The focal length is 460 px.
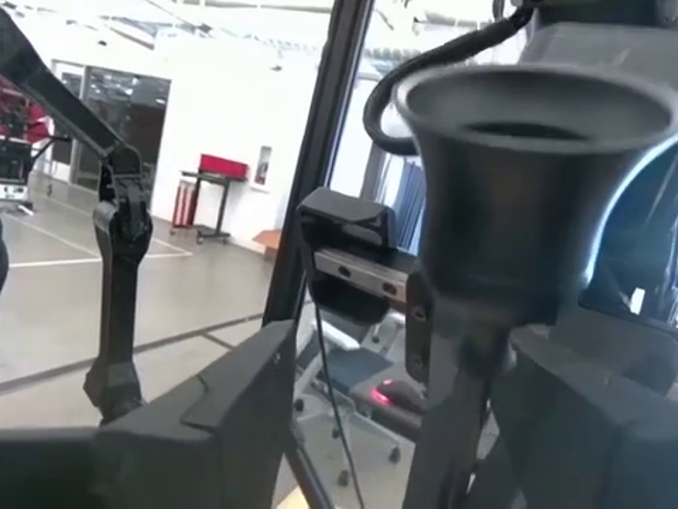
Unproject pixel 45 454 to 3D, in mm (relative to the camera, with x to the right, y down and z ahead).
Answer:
(-22, 15, 35)

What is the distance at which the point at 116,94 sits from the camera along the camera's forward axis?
214.90 inches

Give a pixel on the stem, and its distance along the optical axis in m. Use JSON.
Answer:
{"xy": [449, 403], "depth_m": 0.117}

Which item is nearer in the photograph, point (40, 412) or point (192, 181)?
point (40, 412)

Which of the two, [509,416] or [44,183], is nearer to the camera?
[509,416]

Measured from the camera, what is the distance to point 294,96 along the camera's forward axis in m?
5.44

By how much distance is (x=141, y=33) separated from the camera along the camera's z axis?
5.38 metres

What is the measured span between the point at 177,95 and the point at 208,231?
168.4 cm

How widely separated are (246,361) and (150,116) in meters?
6.15

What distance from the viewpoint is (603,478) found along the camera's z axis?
63 millimetres

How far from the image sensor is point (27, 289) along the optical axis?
319.5 cm

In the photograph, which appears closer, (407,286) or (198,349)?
(407,286)

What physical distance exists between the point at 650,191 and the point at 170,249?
207.97 inches

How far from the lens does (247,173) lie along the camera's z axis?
5594 mm

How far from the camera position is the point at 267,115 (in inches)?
216.42

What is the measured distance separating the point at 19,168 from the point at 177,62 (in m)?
2.11

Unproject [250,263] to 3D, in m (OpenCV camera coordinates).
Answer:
(-0.999, 0.105, 5.200)

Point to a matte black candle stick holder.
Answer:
(536, 135)

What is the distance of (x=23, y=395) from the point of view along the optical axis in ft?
6.83
